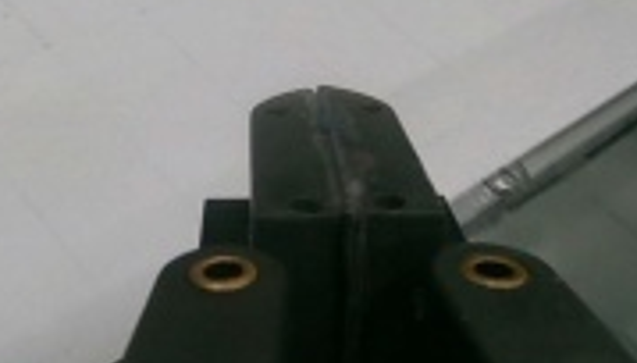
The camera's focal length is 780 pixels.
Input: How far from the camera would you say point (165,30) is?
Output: Roughly 217 mm.
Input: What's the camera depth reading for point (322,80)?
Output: Roughly 214 mm.
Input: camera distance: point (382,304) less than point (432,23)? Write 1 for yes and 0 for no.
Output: 1
